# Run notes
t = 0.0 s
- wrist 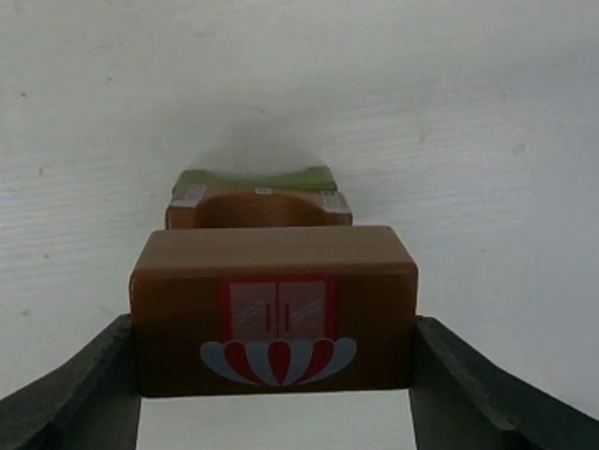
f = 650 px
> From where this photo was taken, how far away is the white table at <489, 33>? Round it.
25 cm
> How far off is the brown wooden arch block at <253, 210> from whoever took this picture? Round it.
19 cm
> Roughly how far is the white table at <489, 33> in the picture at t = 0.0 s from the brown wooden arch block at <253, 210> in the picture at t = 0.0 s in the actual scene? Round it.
12 cm
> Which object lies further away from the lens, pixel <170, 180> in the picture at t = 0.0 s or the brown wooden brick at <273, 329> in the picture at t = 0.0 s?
pixel <170, 180> in the picture at t = 0.0 s
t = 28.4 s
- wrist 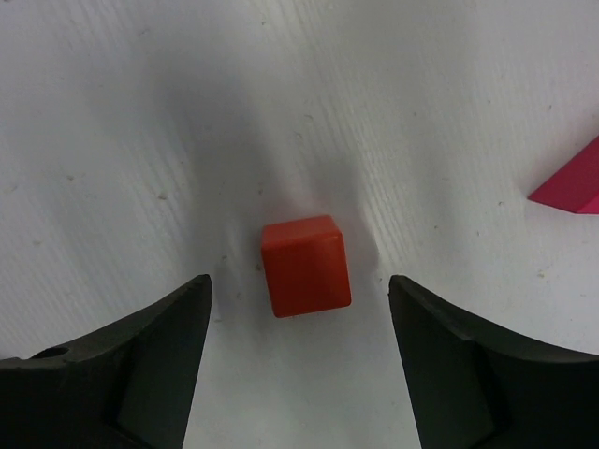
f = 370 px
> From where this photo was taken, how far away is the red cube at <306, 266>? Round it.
13 cm
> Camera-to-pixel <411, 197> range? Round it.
16 cm
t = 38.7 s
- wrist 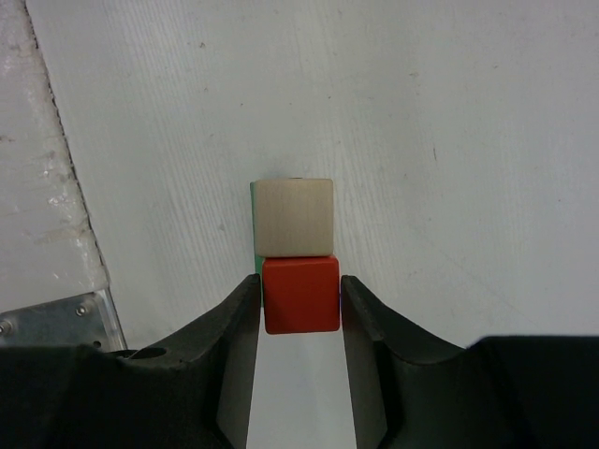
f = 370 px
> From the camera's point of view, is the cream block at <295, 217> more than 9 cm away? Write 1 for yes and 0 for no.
1
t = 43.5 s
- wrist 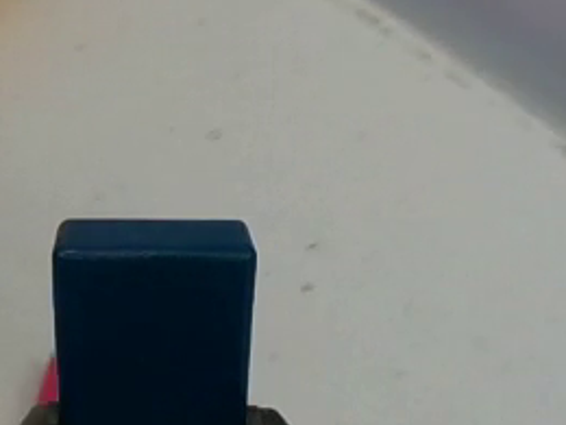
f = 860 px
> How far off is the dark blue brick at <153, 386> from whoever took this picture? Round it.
13 cm
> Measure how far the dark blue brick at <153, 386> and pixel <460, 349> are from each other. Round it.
39 cm
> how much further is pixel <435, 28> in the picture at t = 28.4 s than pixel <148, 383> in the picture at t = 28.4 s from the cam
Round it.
5 cm
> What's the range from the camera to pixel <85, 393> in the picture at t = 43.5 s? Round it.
12 cm
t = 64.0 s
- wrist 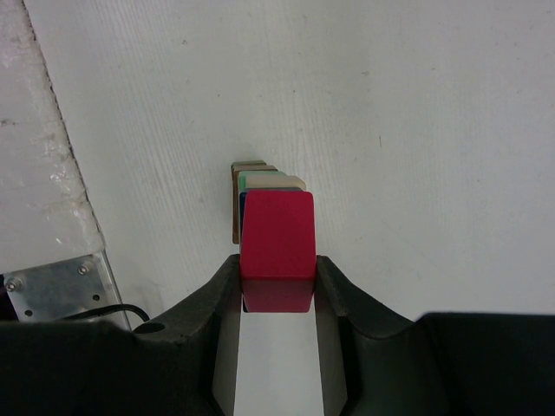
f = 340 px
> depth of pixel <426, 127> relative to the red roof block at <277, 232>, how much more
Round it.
18 cm
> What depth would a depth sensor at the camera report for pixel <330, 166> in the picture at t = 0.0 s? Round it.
26 cm
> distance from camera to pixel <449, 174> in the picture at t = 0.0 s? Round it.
26 cm
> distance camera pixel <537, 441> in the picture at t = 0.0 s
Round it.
8 cm
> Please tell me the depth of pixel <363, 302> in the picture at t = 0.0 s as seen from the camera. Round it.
13 cm
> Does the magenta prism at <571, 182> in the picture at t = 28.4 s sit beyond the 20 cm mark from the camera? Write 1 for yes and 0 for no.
0
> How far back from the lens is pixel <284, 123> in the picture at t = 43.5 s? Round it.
52 cm
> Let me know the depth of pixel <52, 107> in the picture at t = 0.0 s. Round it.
25 cm
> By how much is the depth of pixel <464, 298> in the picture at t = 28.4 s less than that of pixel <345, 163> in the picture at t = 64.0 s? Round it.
15 cm
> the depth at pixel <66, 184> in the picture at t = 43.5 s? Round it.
47 cm
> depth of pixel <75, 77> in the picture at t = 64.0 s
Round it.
28 cm
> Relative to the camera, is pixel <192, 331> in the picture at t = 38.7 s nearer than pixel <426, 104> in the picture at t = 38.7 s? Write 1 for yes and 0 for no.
1
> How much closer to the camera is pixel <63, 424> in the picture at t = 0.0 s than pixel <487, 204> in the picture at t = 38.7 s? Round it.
21 cm
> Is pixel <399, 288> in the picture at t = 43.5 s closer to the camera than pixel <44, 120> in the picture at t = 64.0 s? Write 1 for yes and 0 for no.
0
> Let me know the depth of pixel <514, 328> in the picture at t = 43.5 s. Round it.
51 cm
